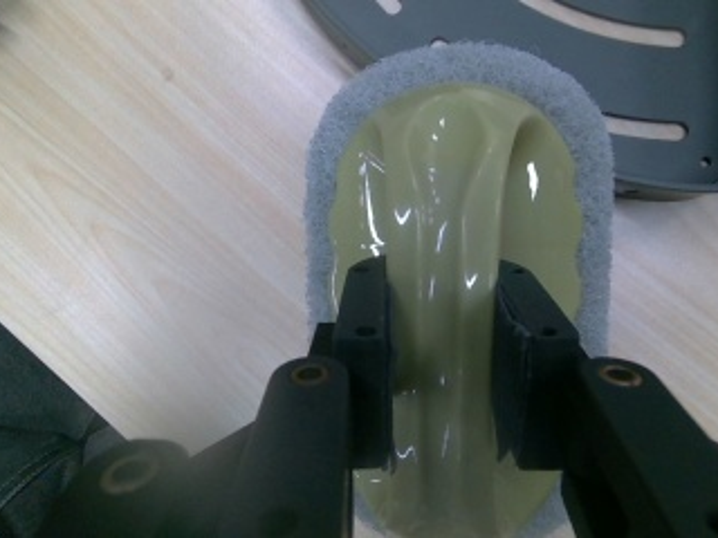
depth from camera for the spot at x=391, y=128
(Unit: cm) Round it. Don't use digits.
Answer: ten centimetres
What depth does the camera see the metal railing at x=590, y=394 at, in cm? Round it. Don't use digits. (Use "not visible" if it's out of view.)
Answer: not visible
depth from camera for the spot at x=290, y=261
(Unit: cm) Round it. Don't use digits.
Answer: twenty-three centimetres
